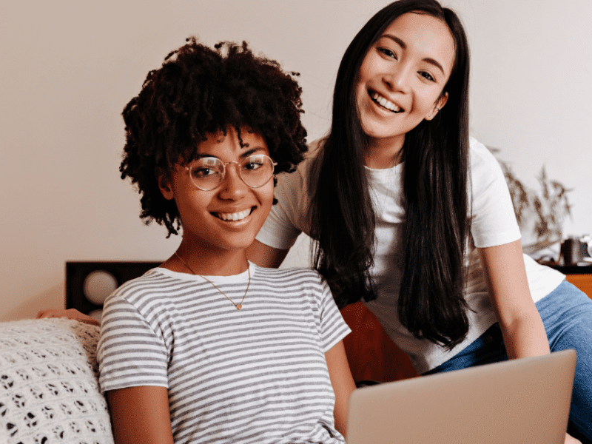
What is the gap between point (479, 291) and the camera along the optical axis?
4.41 ft

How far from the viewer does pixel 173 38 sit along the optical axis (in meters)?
2.88

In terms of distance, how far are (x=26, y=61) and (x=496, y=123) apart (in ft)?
7.16

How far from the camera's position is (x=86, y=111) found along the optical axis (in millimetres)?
2902

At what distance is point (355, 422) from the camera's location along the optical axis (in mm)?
540

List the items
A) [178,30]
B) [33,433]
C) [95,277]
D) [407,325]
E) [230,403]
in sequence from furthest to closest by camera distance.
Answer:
1. [178,30]
2. [95,277]
3. [407,325]
4. [230,403]
5. [33,433]

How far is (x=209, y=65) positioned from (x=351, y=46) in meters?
0.41

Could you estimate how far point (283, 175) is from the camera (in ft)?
4.23

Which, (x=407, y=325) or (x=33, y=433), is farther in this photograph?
(x=407, y=325)

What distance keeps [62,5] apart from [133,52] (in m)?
0.42

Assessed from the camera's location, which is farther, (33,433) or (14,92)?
(14,92)

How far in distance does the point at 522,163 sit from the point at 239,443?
219cm

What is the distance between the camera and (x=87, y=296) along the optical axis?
239 centimetres

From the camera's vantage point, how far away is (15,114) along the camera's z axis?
297 centimetres

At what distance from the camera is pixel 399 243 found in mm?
1253

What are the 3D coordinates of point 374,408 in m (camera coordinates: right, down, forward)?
(0.07, 0.16, 0.55)

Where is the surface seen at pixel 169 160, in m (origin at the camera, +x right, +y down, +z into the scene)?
(-0.18, -0.08, 0.86)

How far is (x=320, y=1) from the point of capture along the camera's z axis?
277 cm

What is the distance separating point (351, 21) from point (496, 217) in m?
1.76

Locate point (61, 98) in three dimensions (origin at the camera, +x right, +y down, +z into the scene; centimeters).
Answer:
(-110, -58, 292)

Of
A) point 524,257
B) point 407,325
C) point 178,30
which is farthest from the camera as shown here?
point 178,30

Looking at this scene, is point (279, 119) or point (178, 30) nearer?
point (279, 119)

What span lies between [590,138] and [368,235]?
187 centimetres
